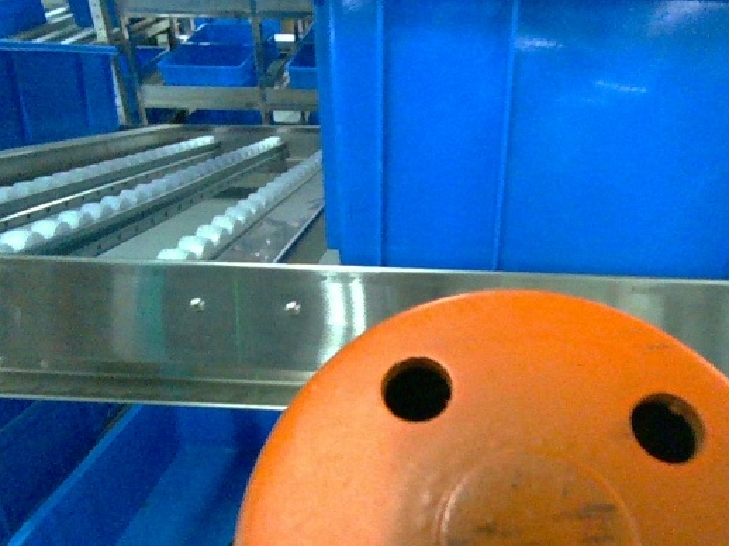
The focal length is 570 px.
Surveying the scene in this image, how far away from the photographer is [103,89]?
3.776 feet

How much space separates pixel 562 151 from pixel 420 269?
97 millimetres

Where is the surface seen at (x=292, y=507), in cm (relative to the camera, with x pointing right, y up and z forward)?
(-0.9, -2.9, 7.0)

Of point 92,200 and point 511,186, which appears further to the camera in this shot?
point 92,200

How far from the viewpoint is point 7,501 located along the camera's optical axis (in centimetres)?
83.1

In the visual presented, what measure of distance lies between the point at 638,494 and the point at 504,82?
25.5 centimetres

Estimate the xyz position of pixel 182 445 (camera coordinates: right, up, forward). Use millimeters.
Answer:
(-329, -314, 1033)

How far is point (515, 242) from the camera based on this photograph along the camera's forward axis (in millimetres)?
316

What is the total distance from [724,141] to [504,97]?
0.381 ft

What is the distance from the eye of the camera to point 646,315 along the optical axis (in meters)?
0.31

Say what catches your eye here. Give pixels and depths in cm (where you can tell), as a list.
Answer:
- rail [127, 322]
- big blue crate [577, 111]: 28.7 cm
- orange cap [535, 491]: 6.6 cm

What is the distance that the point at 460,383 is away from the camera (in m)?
0.08

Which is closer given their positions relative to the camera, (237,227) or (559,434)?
(559,434)

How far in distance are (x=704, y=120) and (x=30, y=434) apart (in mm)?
956

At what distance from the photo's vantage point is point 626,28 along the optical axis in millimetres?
270

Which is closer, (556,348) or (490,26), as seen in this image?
(556,348)

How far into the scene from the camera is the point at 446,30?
28.1cm

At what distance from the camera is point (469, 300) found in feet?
0.28
